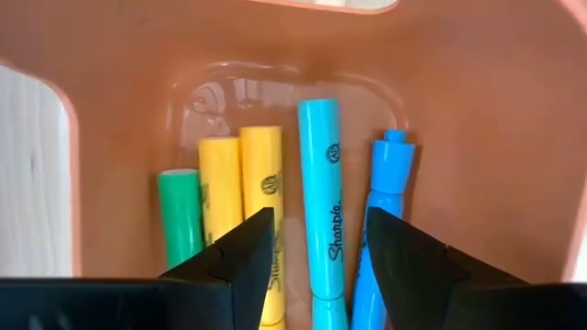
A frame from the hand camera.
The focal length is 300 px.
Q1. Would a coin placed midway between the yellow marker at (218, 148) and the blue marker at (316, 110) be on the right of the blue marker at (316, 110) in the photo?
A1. no

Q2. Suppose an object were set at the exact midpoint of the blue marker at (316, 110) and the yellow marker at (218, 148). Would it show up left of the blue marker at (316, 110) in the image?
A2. yes

